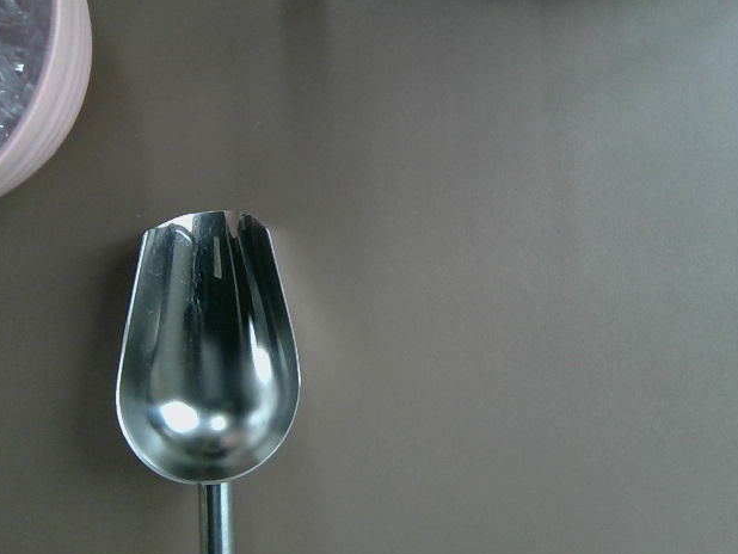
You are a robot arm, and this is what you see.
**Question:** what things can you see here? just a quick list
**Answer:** a shiny scoop, part of a pink round container, a grey-brown surface

**Question:** depth of the spot at [262, 508]
Give it in millimeters.
**Answer:** Approx. 345 millimetres.

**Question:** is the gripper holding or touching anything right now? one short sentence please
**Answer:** no gripper fingers are clearly visible, so i can't see it holding or touching anything.

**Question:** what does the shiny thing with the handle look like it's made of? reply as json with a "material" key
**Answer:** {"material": "metal"}

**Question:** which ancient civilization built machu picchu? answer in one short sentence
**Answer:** machu picchu was built by the inca.

**Question:** Find the distance between the spot at [209, 516] and the camera. Give it in millimeters.
**Answer:** Approx. 303 millimetres.

**Question:** What distance is the scoop @ [207, 346] from the camera at in millimeters?
**Answer:** Approx. 312 millimetres.

